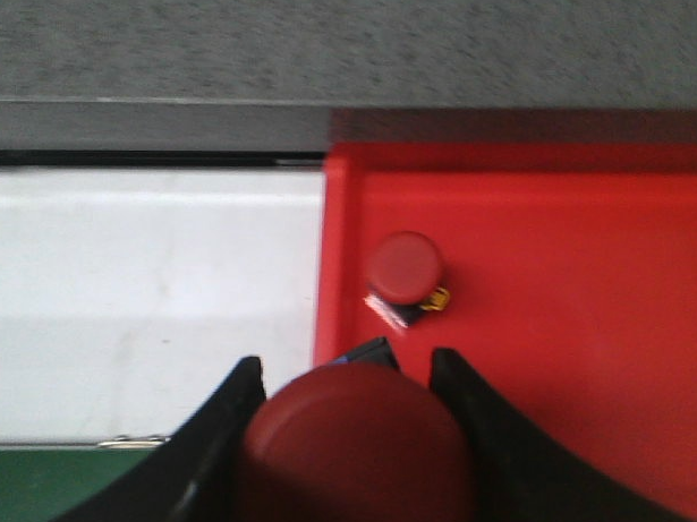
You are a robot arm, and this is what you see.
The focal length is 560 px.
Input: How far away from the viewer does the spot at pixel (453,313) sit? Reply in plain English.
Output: Close to 34.3 centimeters.
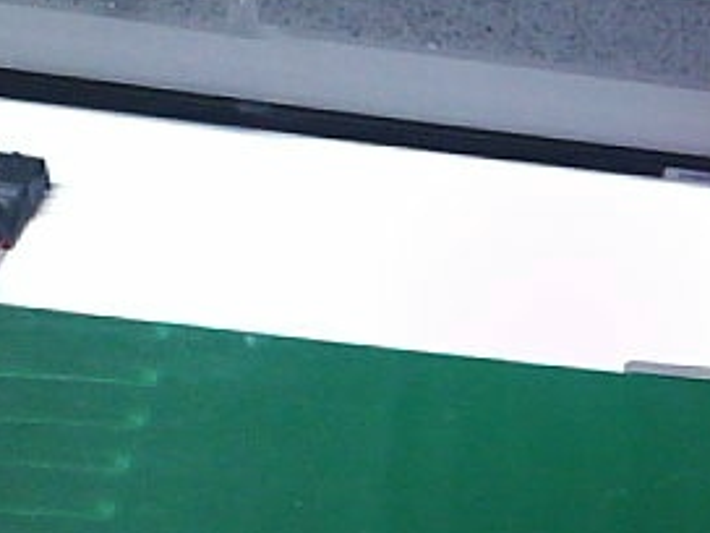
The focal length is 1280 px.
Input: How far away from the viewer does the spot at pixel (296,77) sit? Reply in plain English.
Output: Close to 55.1 centimeters.
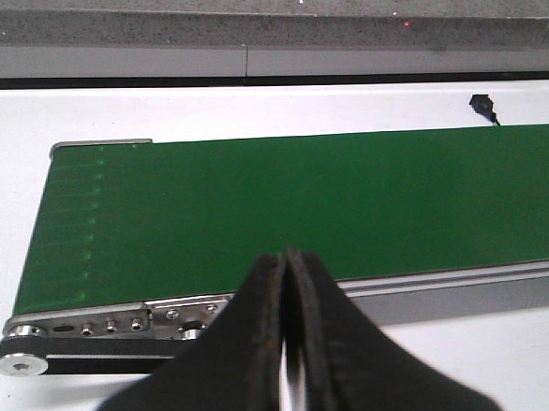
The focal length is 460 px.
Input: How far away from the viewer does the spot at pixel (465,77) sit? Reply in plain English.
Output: Close to 61.8 centimeters.
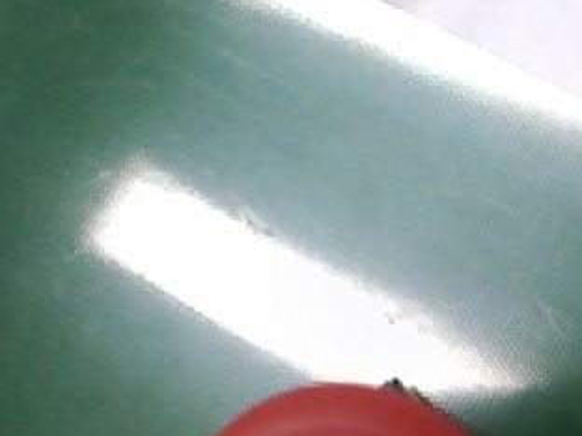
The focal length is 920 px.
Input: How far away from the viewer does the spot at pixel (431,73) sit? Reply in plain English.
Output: Close to 17.9 centimeters.
